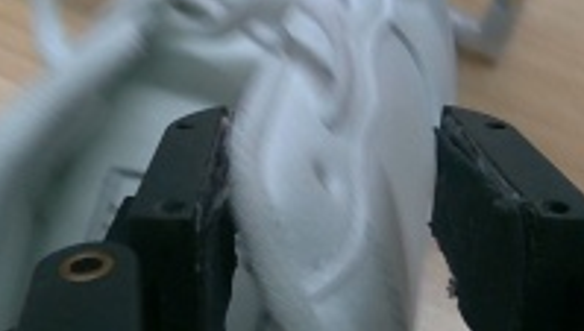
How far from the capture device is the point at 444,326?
0.189 m

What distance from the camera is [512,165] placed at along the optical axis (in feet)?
0.276

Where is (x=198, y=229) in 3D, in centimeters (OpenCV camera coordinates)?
(-1.1, 0.7, 7.2)

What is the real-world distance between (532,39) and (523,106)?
32mm

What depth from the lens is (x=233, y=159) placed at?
0.298 ft

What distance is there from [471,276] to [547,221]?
0.75 inches

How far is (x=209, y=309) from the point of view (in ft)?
0.251

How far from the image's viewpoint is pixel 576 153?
8.50 inches

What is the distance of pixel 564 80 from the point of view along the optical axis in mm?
230

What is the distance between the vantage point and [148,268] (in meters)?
0.073

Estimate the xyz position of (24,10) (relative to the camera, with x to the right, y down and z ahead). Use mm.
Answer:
(-104, -61, 243)

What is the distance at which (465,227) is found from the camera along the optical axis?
89 millimetres

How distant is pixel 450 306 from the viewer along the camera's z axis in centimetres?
19.1

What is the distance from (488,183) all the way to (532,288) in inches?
0.57

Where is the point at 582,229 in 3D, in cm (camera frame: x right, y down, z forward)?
(3.2, 0.7, 7.2)

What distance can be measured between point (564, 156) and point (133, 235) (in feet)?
0.593

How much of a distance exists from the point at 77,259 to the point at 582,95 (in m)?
0.205
